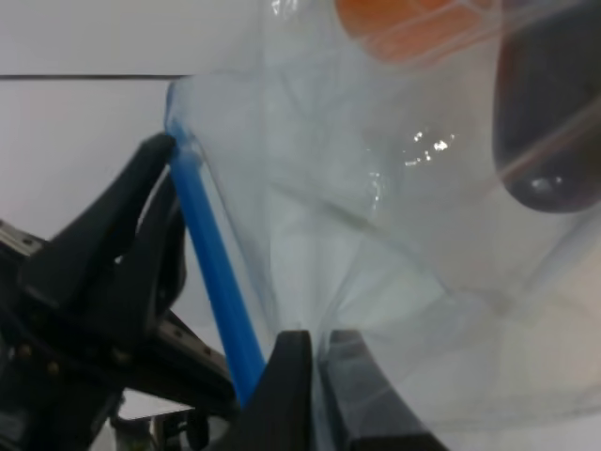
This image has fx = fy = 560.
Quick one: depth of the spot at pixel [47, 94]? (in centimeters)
75.2
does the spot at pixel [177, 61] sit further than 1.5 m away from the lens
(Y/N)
N.
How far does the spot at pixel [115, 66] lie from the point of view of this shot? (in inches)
29.4
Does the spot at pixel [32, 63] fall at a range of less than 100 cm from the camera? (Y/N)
Y.
